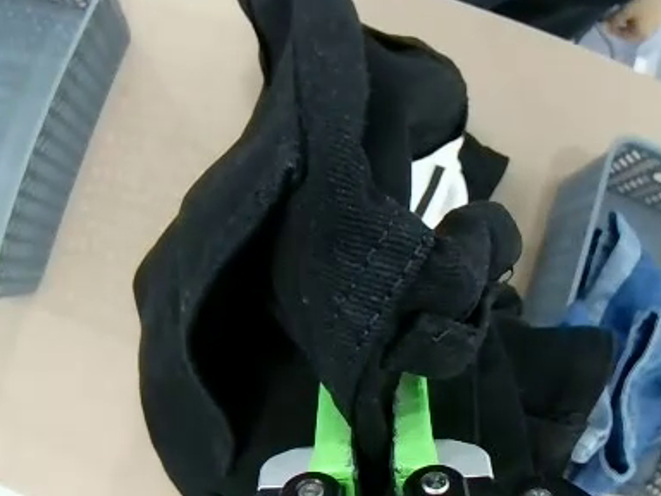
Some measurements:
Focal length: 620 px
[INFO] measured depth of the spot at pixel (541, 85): 59.5cm
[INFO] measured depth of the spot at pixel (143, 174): 57.1cm
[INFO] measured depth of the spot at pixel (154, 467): 55.1cm
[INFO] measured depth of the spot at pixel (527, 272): 58.1cm
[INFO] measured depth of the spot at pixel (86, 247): 56.4cm
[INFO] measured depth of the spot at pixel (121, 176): 57.0cm
